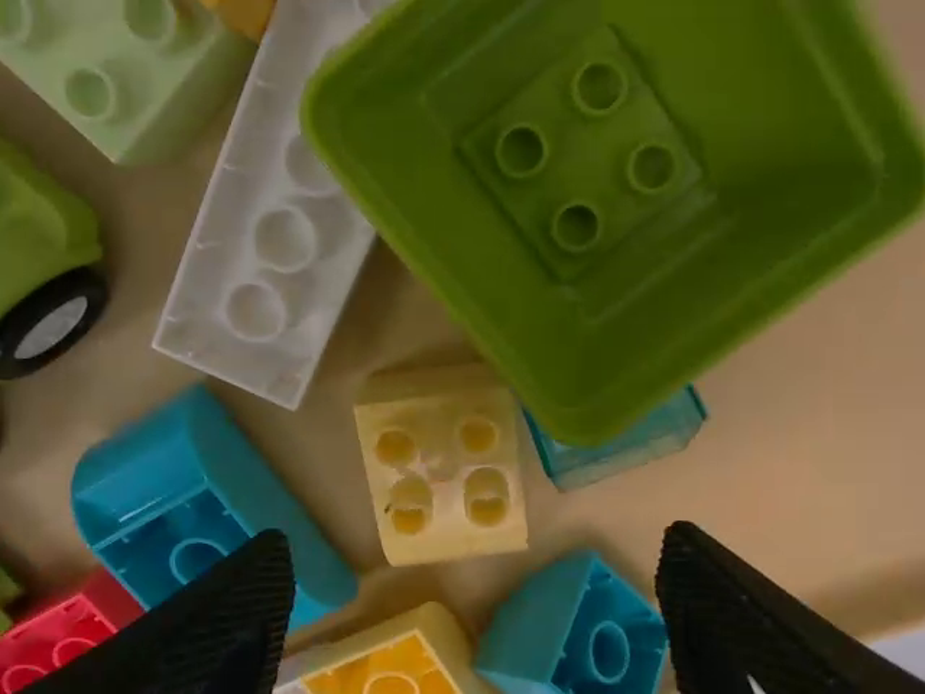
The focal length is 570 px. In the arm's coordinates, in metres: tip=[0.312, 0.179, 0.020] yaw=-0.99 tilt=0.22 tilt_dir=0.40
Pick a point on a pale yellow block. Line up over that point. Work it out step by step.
Pale yellow block: pixel (444, 485)
Where the gripper would land: (472, 487)
Offset right in the image ≈ -0.006 m
Offset up in the image ≈ 0.000 m
Image right, in the arm's axes = (cos(yaw), sin(yaw)) = (cos(-0.99), sin(-0.99)) = (0.549, -0.836)
Image up, in the arm's axes = (-sin(yaw), cos(yaw)) = (0.836, 0.549)
Move = offset right * image right + offset up * image up = -0.006 * (0.549, -0.836) + 0.000 * (0.836, 0.549) = (-0.003, 0.005) m
Target = tip + move = (0.312, 0.179) + (-0.003, 0.005) = (0.309, 0.184) m
Length of the move = sqrt((-0.003)^2 + 0.005^2) = 0.006 m
Lined up before moving (within 0.02 m)? 0.006 < 0.02, so yes
